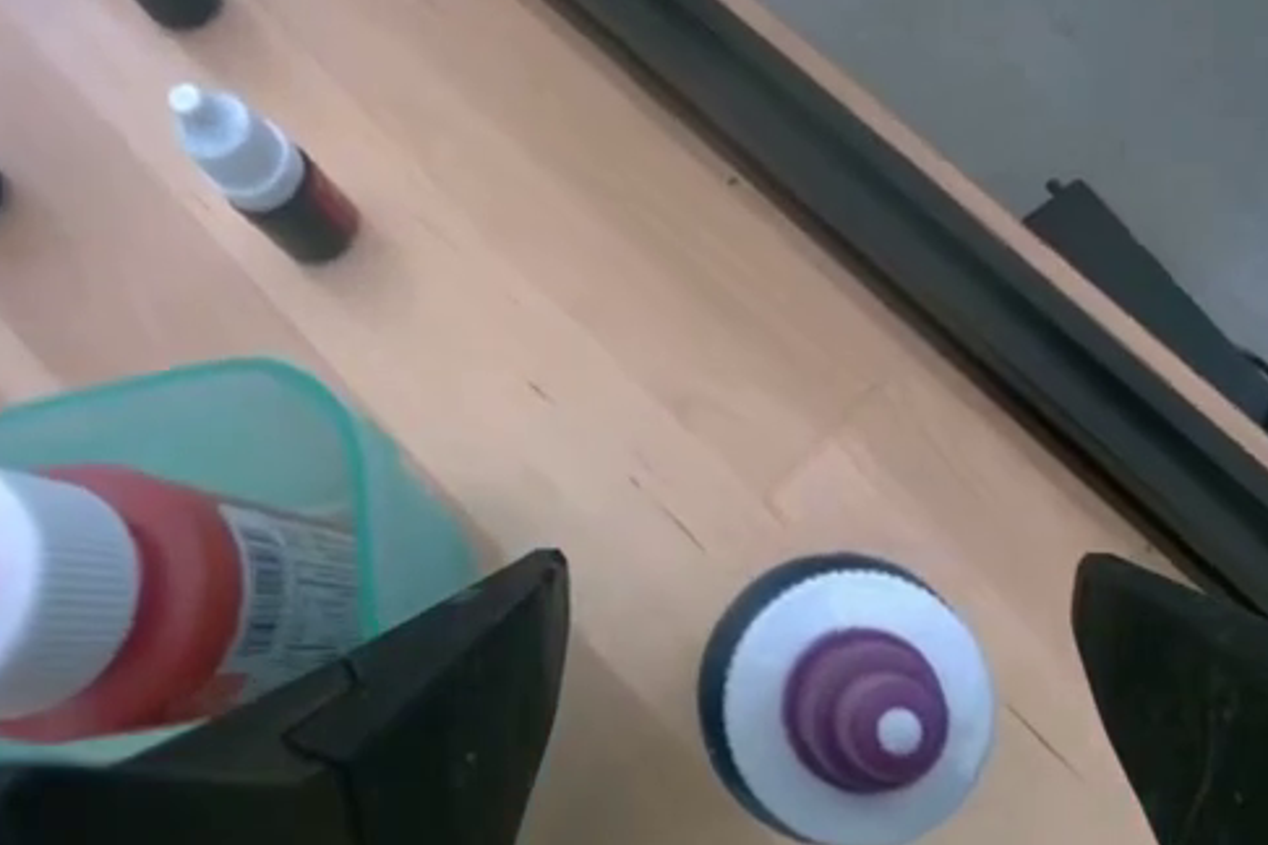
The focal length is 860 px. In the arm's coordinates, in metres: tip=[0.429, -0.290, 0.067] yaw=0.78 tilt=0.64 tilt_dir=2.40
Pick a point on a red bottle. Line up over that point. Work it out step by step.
Red bottle: pixel (113, 608)
Going straight down, the gripper lands at: (834, 608)
Offset right in the image ≈ -0.081 m
Offset up in the image ≈ -0.003 m
Image right, in the arm's axes = (cos(yaw), sin(yaw)) = (cos(0.78), sin(0.78)) = (0.711, 0.703)
Image up, in the arm's axes = (-sin(yaw), cos(yaw)) = (-0.703, 0.711)
Move = offset right × image right + offset up × image up = -0.081 × (0.711, 0.703) + (-0.003) × (-0.703, 0.711) = (-0.055, -0.059) m
New position = tip + move = (0.429, -0.290) + (-0.055, -0.059) = (0.374, -0.349) m
Distance to move = √((-0.055)² + (-0.059)²) = 0.081 m
Lined up before the move (within 0.02 m)? 0.081 ≥ 0.02, so no
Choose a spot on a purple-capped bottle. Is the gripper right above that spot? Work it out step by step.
Purple-capped bottle: pixel (851, 705)
Going straight down, the gripper lands at: (834, 608)
Offset right in the image ≈ -0.001 m
Offset up in the image ≈ -0.012 m
Image right, in the arm's axes = (cos(yaw), sin(yaw)) = (cos(0.78), sin(0.78)) = (0.711, 0.703)
Image up, in the arm's axes = (-sin(yaw), cos(yaw)) = (-0.703, 0.711)
Move = offset right × image right + offset up × image up = -0.001 × (0.711, 0.703) + (-0.012) × (-0.703, 0.711) = (0.008, -0.009) m
New position = tip + move = (0.429, -0.290) + (0.008, -0.009) = (0.437, -0.299) m
Distance to move = √(0.008² + (-0.009)²) = 0.012 m
Lined up (within 0.02 m)? 0.012 < 0.02, so yes
